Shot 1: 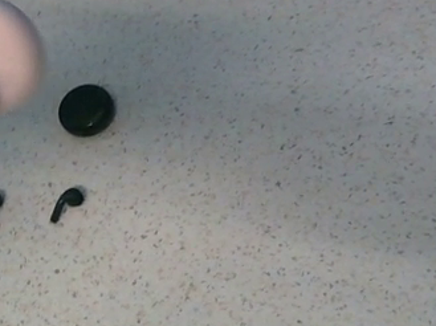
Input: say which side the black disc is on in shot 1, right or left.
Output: Left.
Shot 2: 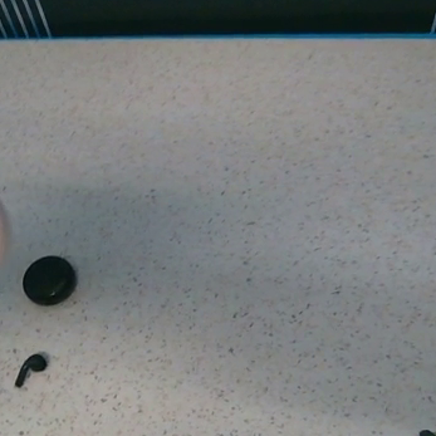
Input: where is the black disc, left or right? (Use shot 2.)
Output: Left.
